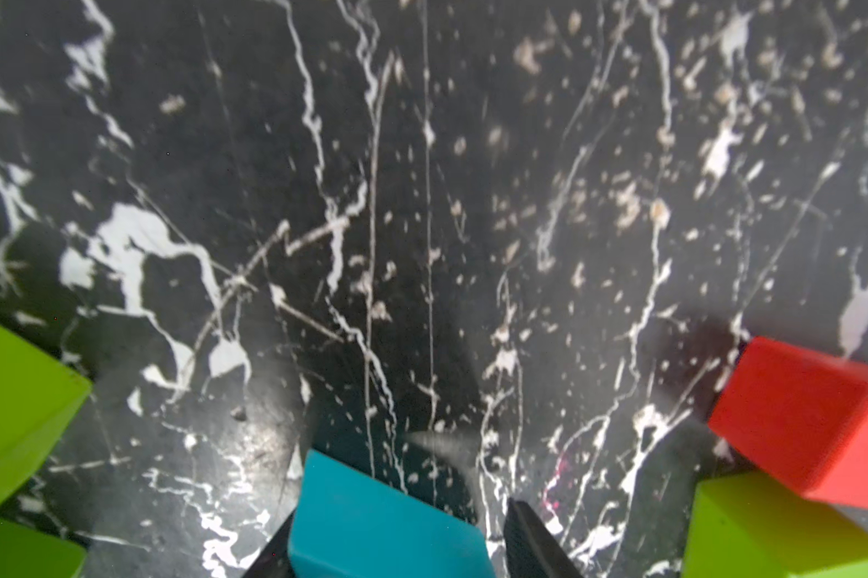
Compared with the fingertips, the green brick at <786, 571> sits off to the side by nine centimetres to the right.
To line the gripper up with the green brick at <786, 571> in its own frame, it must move one centimetre down.
